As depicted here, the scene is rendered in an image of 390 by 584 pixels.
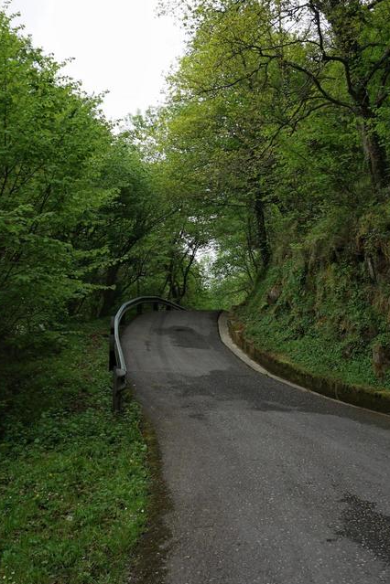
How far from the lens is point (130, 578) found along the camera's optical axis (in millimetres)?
3675

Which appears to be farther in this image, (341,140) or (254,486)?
(341,140)

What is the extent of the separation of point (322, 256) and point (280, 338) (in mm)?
2686

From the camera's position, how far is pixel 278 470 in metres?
5.51

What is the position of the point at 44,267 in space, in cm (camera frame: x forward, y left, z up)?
(768, 285, 49)

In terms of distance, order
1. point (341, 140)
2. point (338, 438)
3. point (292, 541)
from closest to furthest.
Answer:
point (292, 541) → point (338, 438) → point (341, 140)

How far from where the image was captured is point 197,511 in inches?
182

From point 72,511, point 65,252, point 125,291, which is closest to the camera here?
point 72,511

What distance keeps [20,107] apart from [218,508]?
274 inches

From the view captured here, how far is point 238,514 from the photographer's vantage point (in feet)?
14.8

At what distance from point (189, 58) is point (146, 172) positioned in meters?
5.45

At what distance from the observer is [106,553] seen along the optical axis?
4009mm

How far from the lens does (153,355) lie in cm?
1306

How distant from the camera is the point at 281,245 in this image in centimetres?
1556

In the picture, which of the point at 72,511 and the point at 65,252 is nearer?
the point at 72,511

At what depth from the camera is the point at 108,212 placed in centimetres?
1856

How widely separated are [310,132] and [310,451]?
7.76m

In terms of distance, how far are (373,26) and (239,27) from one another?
9.14ft

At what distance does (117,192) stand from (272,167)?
4998 mm

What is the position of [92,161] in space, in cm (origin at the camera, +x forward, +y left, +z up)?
(924, 238, 307)

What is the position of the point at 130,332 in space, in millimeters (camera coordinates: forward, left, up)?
(16770, 2608, -1526)

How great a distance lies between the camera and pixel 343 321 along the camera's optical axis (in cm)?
992

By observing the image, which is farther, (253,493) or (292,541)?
(253,493)
